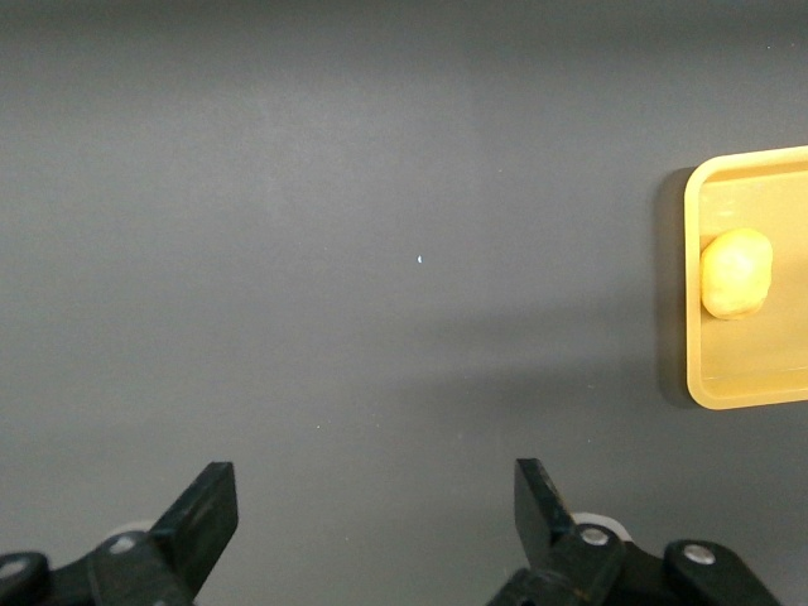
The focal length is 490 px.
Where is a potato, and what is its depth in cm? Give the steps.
Position in the image: (736, 261)
Edge pixels: (736, 229), (736, 318)
Size in the image = 318 − 229 = 89 px
Physical size ≈ 9.0 cm
Depth = focal length × physical size / size in the image = 490 × 9.0 / 89 = 49.6 cm
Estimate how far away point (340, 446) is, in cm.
56.0
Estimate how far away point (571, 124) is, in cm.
49.8
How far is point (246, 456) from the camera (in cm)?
56.2
